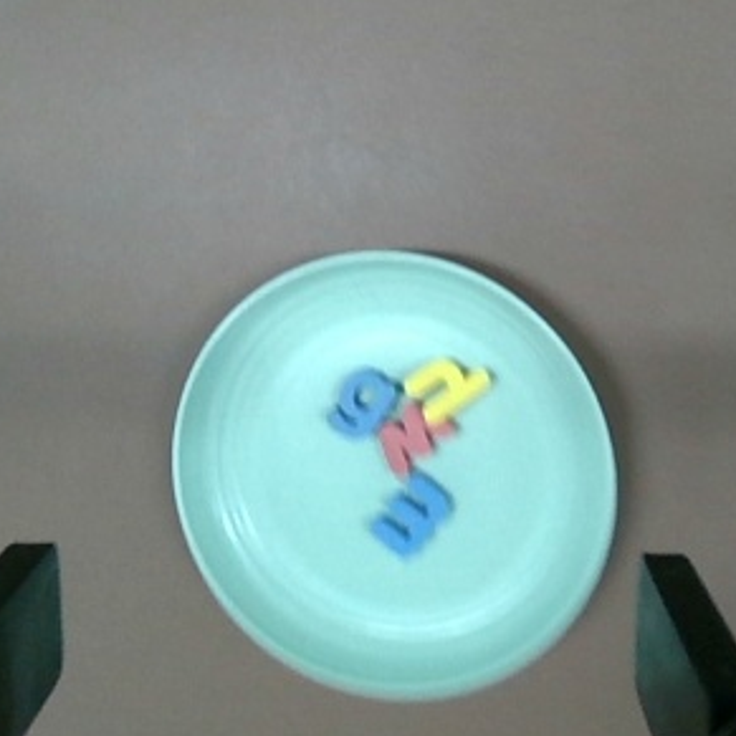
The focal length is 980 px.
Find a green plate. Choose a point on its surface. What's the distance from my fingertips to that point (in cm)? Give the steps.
Where the fingertips would meet: at (350, 601), depth ≈ 16.4 cm
Green plate: at (418, 575), depth ≈ 45.4 cm
Ahead = object depth − fingertip depth = 45.4 − 16.4 = 29.0 cm
Right of the fingertips ≈ 1.3 cm
Down from the fingertips ≈ 9.8 cm
Straight-line distance = √(ahead² + right² + down²) = √(29.0² + 1.3² + 9.8²) = 30.6 cm
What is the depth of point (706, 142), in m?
0.42
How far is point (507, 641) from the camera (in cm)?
43.3
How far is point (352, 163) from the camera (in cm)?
45.5
